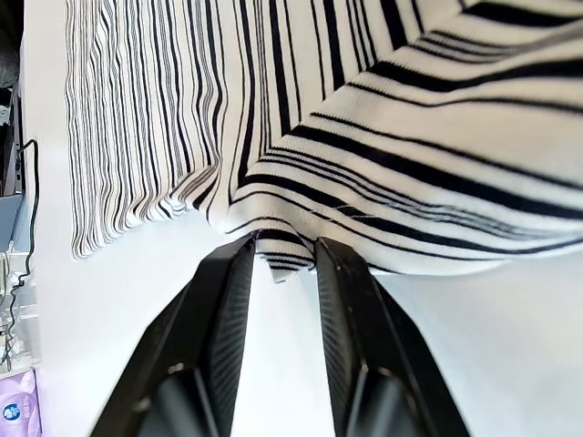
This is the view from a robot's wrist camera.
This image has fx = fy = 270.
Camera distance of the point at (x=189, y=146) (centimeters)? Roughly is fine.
16 centimeters.
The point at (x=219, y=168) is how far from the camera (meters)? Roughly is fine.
0.13 meters.
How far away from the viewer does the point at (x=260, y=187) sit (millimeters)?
108 millimeters.
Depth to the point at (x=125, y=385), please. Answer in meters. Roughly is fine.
0.05 meters.
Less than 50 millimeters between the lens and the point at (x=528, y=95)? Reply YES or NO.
NO.
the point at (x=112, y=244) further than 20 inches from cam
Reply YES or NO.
NO.
